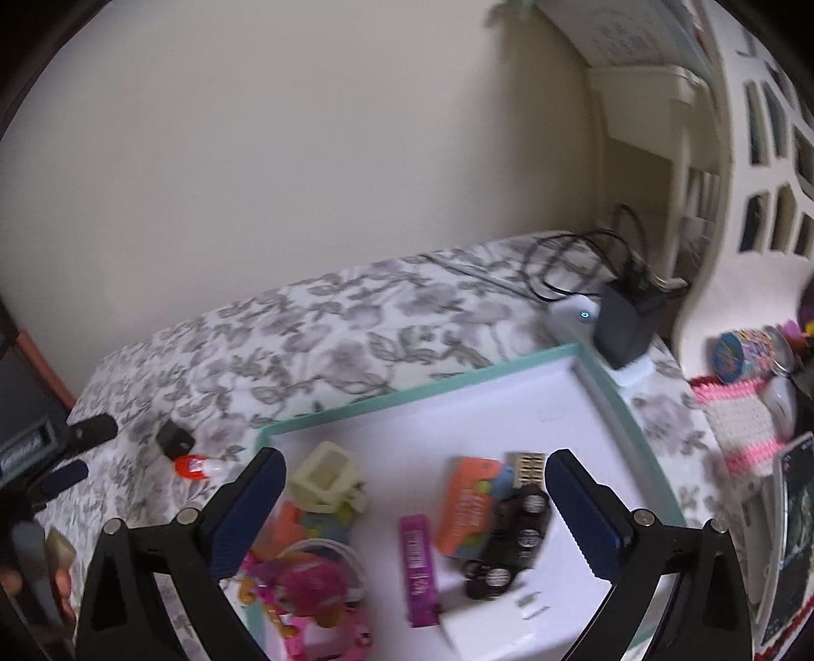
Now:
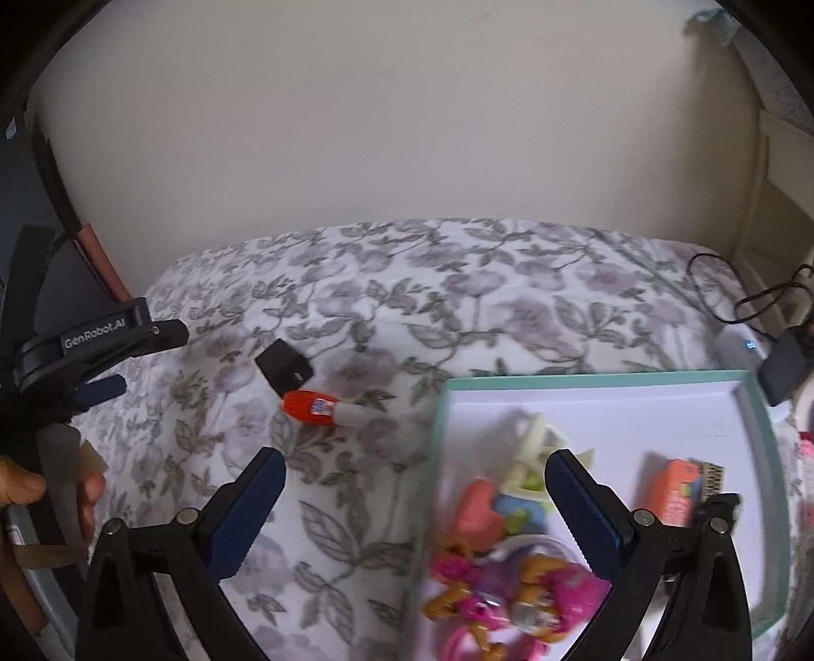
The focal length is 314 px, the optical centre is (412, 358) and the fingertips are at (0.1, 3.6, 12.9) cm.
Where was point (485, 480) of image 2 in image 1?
[290, 502]
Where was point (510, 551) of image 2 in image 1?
[287, 552]
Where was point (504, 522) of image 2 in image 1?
[304, 532]
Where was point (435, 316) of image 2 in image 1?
[275, 376]
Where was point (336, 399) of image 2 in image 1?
[207, 458]
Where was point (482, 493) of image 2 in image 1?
[288, 512]
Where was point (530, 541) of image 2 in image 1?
[307, 543]
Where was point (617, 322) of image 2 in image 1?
[428, 339]
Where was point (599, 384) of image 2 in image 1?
[388, 404]
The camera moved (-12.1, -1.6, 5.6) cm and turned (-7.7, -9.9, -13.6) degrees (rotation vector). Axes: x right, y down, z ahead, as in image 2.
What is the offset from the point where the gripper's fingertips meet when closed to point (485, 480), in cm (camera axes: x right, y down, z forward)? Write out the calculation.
Same point in image 1: (290, 502)
Lens distortion: too large to triangulate
Depth by eye ≈ 18.0 cm
Right of the camera ≈ 4.5 cm
Down from the camera ≈ 7.6 cm
From the fingertips = (right, down, depth) - fingertips = (4.5, 7.6, 18.0) - (0.1, 3.6, 12.9) = (4.4, 4.0, 5.1) cm
If I closed now, would that point be between the fingertips? no
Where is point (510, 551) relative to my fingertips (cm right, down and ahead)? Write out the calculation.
Same point in image 1: (287, 552)
Lens distortion: too large to triangulate
Depth by eye ≈ 13.1 cm
Right of the camera ≈ 4.9 cm
Down from the camera ≈ 9.7 cm
From the fingertips = (right, down, depth) - fingertips = (4.9, 9.7, 13.1) - (0.1, 3.6, 12.9) = (4.8, 6.1, 0.2) cm
If I closed now, would that point be between the fingertips? no
